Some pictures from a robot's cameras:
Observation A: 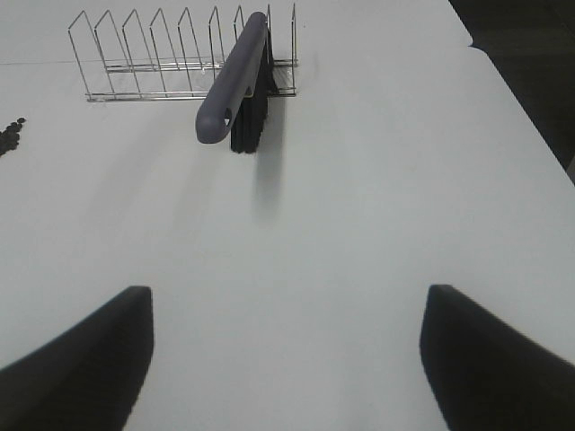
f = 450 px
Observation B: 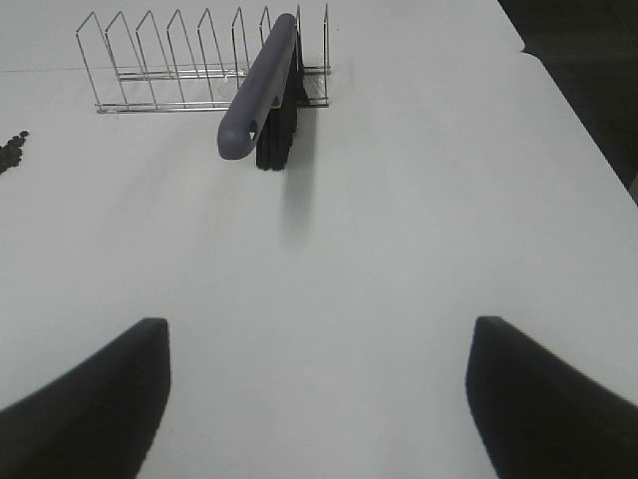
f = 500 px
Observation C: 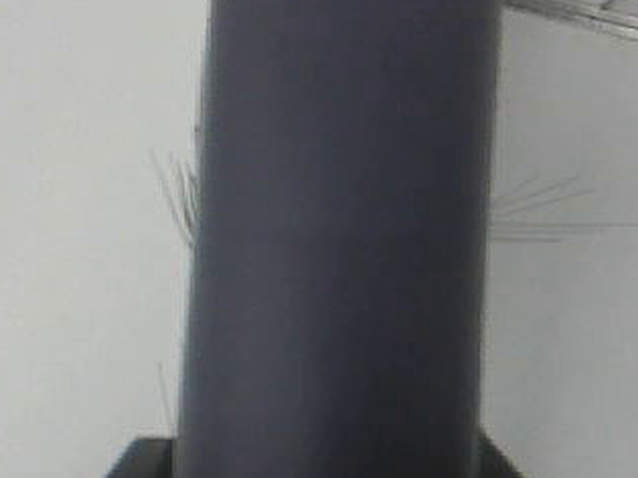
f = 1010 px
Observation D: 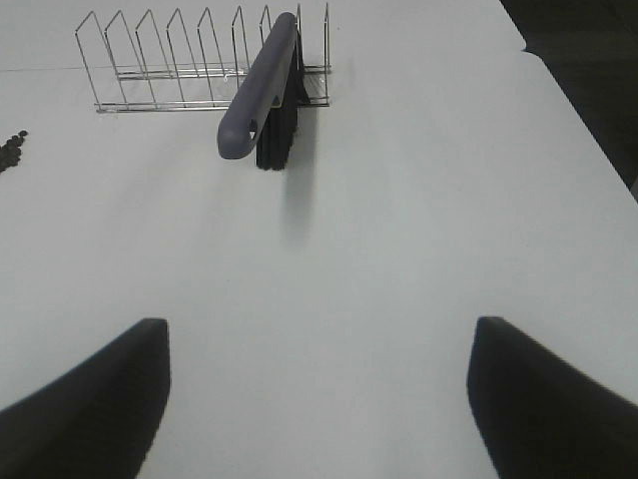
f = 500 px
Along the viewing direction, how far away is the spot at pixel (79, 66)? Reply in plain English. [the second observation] It's about 72.4 cm away.
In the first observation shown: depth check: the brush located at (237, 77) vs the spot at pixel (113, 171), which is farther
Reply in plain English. The spot at pixel (113, 171) is deeper.
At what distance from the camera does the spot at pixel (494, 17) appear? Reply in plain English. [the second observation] Looks like 81.2 cm.
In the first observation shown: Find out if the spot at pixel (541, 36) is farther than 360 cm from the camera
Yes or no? No
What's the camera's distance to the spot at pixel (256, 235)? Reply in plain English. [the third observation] 9.4 cm.
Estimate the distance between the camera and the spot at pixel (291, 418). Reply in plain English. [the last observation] That's 37.0 cm.
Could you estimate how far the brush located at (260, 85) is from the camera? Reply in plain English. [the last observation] Around 45.2 cm.
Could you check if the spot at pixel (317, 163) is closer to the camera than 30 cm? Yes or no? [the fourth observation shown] No
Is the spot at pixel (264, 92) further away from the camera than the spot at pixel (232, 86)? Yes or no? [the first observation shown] Yes
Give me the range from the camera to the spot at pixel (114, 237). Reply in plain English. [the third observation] I'd estimate 31.9 cm.
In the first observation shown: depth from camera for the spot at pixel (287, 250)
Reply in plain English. 45.3 cm.
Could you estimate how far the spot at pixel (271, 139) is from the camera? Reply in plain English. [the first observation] Close to 57.8 cm.
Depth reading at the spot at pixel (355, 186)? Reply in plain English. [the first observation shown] The camera is 51.6 cm from the spot at pixel (355, 186).
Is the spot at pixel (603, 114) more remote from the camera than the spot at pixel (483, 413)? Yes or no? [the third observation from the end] Yes
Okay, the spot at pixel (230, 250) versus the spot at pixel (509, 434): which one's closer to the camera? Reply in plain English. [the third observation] The spot at pixel (230, 250) is nearer.
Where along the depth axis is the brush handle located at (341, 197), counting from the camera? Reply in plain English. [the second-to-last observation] The brush handle located at (341, 197) sits about 9.2 cm away.
